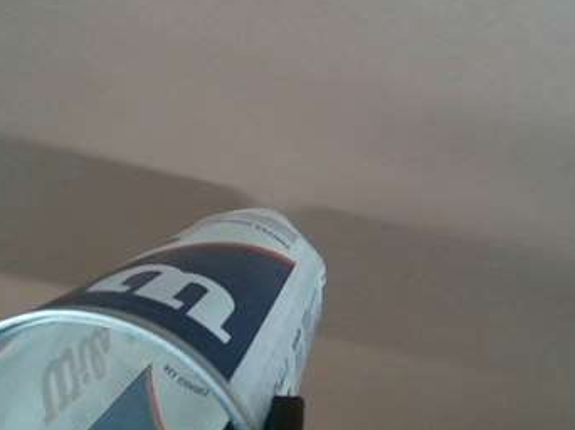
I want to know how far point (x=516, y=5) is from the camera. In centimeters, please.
Estimated at 32.7 cm.
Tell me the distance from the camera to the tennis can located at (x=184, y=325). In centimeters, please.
Estimated at 14.5 cm.
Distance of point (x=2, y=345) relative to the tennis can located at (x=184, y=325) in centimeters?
It's about 4.8 cm.
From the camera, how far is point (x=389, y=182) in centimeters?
Close to 35.5 cm.
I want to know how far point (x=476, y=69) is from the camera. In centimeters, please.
It's 33.7 cm away.
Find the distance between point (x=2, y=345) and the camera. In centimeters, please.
15.9 cm, roughly.
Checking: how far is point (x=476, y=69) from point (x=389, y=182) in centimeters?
roughly 7.5 cm
